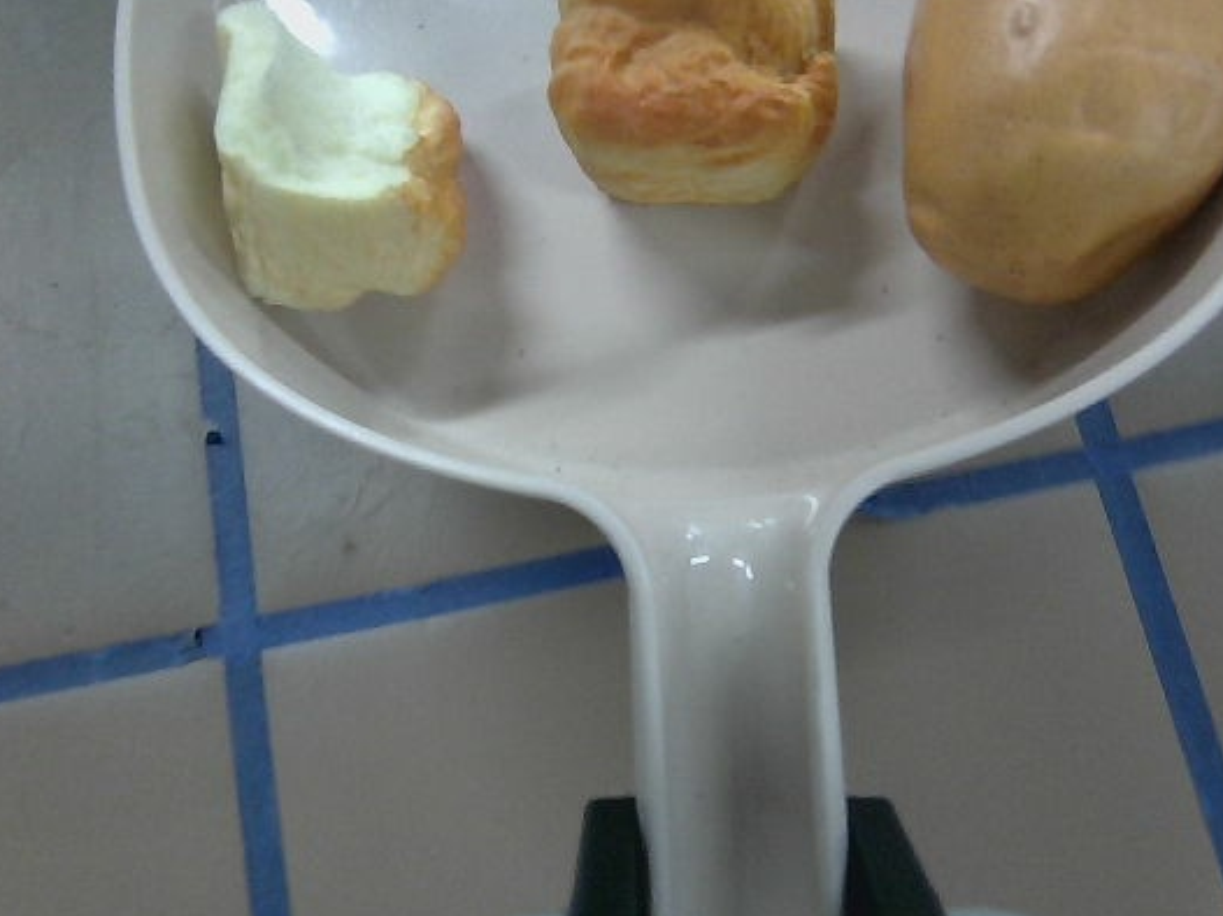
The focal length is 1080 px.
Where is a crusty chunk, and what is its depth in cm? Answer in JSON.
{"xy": [694, 49], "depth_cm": 21.8}
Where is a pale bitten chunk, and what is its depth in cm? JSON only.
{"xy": [338, 152], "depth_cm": 21.2}
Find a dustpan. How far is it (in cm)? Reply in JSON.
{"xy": [680, 361], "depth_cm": 22.6}
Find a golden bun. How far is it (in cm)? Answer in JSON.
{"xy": [1084, 98], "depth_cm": 18.3}
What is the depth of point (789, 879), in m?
0.144
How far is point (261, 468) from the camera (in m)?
0.334
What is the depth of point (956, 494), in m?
0.329
